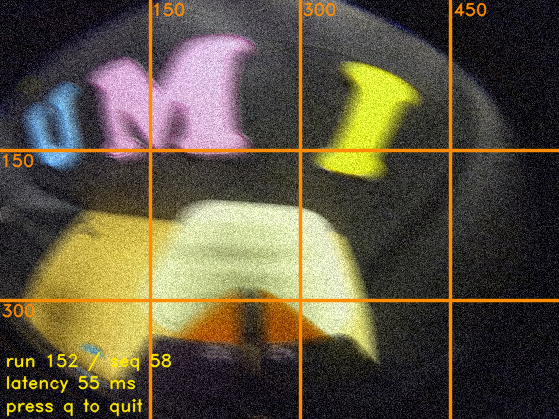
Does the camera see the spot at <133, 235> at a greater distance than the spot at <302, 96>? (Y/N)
Y

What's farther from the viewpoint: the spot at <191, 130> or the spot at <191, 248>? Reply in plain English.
the spot at <191, 130>

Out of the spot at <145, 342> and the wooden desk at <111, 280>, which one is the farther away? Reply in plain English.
The farther one is the wooden desk at <111, 280>.

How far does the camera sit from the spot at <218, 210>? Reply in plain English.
It's about 0.258 m away.

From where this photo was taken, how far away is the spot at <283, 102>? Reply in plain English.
Roughly 0.278 m from the viewpoint.

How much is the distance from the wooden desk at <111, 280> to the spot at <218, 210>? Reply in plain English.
They're about 0.449 m apart.

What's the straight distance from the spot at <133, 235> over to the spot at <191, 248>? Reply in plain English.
~0.490 m

